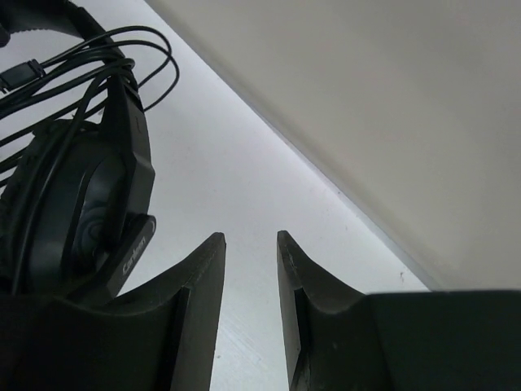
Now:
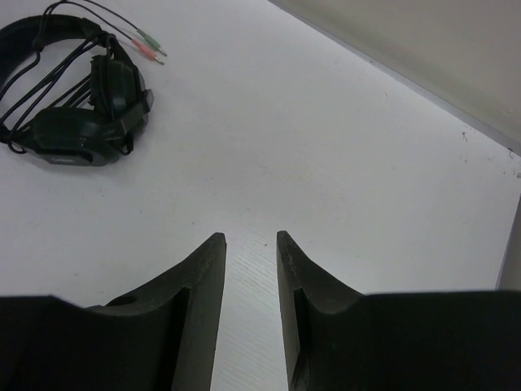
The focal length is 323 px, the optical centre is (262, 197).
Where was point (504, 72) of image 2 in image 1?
[438, 235]
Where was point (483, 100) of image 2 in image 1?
[420, 248]
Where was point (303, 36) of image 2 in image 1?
[287, 159]
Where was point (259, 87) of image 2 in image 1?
[241, 199]
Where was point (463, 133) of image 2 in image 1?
[401, 273]
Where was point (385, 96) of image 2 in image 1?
[345, 228]
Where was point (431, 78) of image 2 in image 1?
[384, 219]
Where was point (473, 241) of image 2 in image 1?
hidden
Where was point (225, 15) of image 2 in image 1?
[225, 125]
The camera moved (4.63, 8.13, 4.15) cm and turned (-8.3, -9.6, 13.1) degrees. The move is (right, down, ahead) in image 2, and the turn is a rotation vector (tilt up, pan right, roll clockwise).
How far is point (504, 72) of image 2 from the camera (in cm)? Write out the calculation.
In image 1: (438, 235)
Lens distortion: small
With the camera's turn undone = (438, 235) rotated by (8.3, 9.6, -13.1) degrees = (515, 138)
Disparity in y = 138 - 72 = 66 px
Pixels from centre = 138 - 197 = -59 px
Depth = (focal length × move down - pixels from centre × move ahead) / disparity = (323 × 8.13 - (-59) × 4.15) / 66 = (2625.99 - (-244.85)) / 66 = 2870.84 / 66 = 43.5 cm
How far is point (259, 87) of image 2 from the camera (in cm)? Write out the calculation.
In image 1: (241, 199)
Lens distortion: small
With the camera's turn undone = (241, 199) rotated by (8.3, 9.6, -13.1) degrees = (291, 151)
Disparity in y = 151 - 87 = 64 px
Pixels from centre = 151 - 197 = -46 px
Depth = (focal length × move down - pixels from centre × move ahead) / disparity = (323 × 8.13 - (-46) × 4.15) / 64 = (2625.99 - (-190.9)) / 64 = 2816.89 / 64 = 44.0 cm
